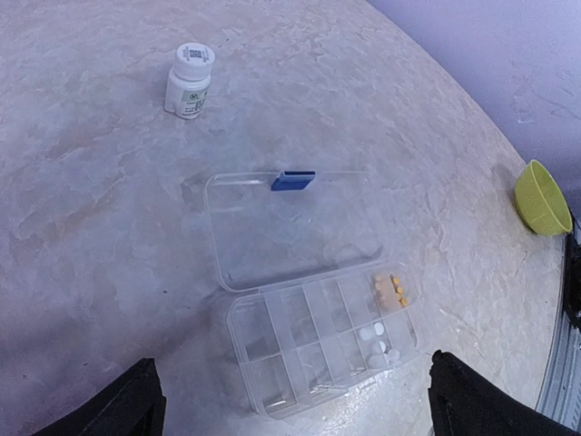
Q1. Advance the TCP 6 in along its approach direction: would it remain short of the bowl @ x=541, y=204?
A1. Yep

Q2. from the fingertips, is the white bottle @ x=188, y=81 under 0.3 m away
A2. Yep

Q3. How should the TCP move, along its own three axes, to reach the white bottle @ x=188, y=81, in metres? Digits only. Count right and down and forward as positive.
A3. (-0.065, -0.084, +0.140)

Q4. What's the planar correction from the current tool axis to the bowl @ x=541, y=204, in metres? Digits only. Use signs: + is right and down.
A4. (+0.312, +0.036)

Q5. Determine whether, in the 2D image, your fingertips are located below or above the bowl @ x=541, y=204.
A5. Below

